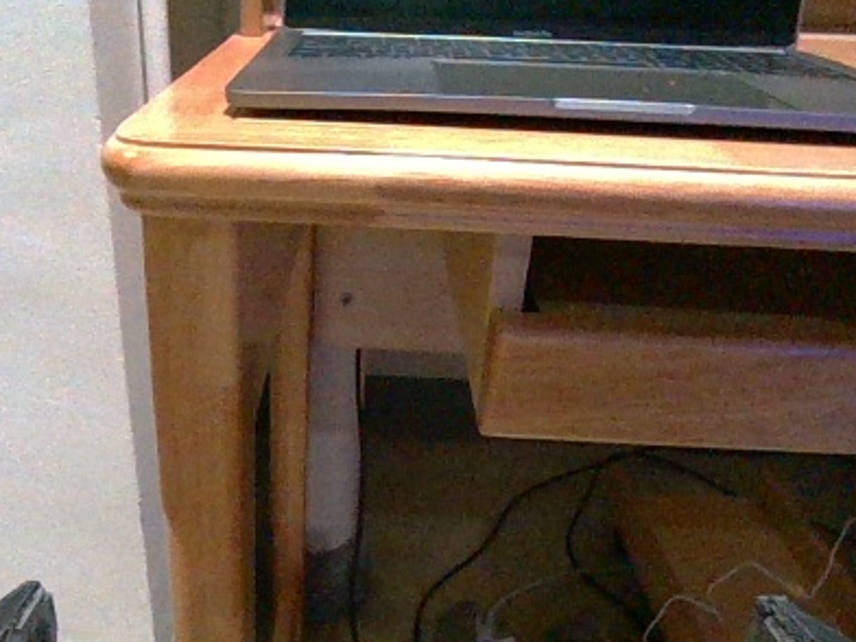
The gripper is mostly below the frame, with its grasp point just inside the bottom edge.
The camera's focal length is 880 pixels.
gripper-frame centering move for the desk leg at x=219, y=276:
4.8 centimeters left, 4.3 centimeters down
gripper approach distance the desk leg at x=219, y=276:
24.2 centimeters
